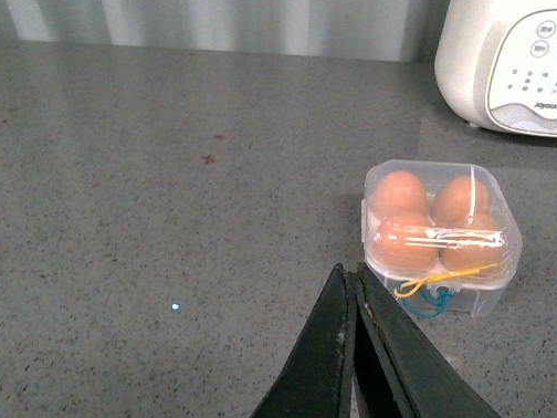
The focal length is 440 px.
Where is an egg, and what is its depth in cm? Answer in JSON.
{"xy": [463, 197], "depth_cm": 32.1}
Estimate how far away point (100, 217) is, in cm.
36.8
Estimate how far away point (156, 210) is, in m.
0.38
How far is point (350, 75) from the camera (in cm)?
67.6
